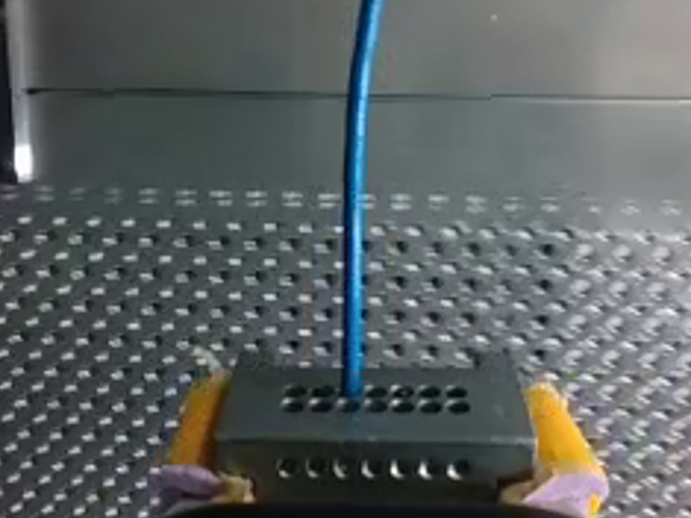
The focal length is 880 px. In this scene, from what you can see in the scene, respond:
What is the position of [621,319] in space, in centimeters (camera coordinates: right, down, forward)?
(15.0, 3.3, 47.8)

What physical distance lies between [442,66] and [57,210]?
0.227 metres

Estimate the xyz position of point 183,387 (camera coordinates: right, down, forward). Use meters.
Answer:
(-0.094, 0.075, 0.518)

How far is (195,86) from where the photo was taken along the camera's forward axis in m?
0.473

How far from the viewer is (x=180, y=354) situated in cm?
51.3

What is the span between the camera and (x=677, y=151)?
0.451 meters

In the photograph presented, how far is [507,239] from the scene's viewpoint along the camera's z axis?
47.3cm

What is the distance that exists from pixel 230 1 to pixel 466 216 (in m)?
0.166

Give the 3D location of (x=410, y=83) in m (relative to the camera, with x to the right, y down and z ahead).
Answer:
(0.034, -0.091, 0.460)

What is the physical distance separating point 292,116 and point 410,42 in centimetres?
7.2

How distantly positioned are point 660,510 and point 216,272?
0.945ft

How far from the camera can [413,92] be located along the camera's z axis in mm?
460

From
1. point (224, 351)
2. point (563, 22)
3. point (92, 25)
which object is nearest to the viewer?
point (563, 22)

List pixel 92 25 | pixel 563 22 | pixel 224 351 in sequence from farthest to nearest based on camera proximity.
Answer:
pixel 224 351 → pixel 92 25 → pixel 563 22

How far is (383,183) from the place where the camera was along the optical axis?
1.556 feet

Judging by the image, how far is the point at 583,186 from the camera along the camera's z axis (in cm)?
46.2

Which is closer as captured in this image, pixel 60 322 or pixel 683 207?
pixel 683 207

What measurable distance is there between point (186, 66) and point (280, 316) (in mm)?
145

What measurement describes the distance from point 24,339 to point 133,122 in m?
0.148

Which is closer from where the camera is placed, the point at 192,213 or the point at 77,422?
the point at 192,213

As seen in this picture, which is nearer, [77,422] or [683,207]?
[683,207]

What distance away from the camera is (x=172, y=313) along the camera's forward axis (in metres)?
0.506

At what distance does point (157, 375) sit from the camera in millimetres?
520
